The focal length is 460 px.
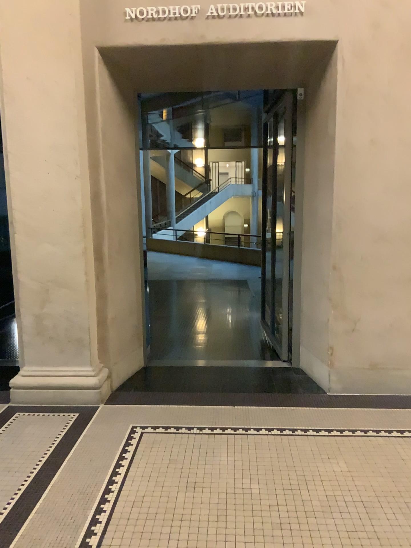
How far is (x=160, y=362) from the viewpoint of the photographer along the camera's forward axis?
178 inches

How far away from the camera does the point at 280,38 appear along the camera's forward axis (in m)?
3.34

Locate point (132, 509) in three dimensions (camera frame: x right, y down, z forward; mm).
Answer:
(-363, 1221, 2301)

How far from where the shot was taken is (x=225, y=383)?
3.94 m

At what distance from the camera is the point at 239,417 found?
329 cm

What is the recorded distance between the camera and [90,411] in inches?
134

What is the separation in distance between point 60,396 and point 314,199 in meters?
2.63

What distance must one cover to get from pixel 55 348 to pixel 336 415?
7.20 ft

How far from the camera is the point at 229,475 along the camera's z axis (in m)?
2.59

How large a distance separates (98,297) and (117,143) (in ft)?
4.21

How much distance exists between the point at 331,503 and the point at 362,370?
1.51 meters

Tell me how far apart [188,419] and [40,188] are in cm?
203

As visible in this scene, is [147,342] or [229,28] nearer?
[229,28]

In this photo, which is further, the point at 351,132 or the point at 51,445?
the point at 351,132

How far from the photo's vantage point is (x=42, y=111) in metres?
3.35

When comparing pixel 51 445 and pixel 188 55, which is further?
pixel 188 55

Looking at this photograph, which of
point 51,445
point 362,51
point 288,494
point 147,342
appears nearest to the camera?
point 288,494

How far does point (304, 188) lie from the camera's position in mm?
4016

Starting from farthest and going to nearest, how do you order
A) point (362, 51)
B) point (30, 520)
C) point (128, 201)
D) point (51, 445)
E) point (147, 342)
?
point (147, 342)
point (128, 201)
point (362, 51)
point (51, 445)
point (30, 520)

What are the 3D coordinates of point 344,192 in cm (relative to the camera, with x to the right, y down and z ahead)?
(106, -57, 346)

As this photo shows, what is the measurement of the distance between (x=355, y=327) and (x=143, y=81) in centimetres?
269

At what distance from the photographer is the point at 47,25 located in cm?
326

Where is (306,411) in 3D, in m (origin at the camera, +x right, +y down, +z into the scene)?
(0.75, 1.06, 3.36)
